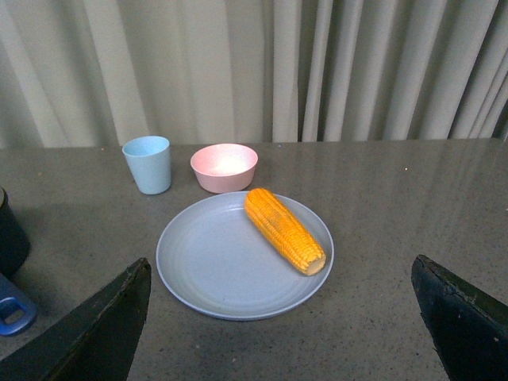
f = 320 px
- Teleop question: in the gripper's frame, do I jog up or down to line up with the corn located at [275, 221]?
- Down.
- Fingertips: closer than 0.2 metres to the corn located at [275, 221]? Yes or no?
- No.
